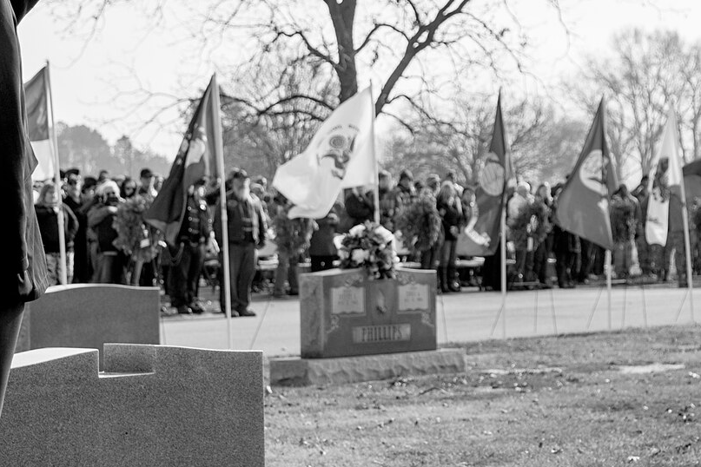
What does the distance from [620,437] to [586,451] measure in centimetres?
69

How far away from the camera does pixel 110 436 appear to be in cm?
623

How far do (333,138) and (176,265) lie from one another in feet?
25.1

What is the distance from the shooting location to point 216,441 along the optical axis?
6.62 metres

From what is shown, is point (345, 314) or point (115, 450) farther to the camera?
point (345, 314)

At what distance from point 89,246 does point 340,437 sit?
625 inches

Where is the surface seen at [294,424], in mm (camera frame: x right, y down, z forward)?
(-395, 1330, 12258)

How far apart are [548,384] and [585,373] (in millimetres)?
1175

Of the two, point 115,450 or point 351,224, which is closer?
point 115,450

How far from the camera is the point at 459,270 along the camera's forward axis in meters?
36.5

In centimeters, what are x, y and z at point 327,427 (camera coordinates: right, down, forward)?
(-16, 133, 1203)

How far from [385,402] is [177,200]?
599cm

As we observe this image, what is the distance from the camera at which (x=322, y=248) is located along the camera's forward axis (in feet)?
104

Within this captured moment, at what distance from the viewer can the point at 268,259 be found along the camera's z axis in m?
36.3

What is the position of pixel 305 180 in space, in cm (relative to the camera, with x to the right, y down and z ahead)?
(-48, -57, 1872)

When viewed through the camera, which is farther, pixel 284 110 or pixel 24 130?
pixel 284 110

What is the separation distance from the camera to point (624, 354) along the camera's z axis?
1783 cm

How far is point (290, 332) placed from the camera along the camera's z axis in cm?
2206

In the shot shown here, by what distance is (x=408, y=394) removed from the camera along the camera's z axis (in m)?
14.4

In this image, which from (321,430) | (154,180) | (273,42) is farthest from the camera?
(273,42)

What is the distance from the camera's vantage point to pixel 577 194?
2232cm

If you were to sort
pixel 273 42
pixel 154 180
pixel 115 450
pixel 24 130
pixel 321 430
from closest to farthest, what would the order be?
pixel 24 130 < pixel 115 450 < pixel 321 430 < pixel 154 180 < pixel 273 42

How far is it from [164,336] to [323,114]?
1976 cm
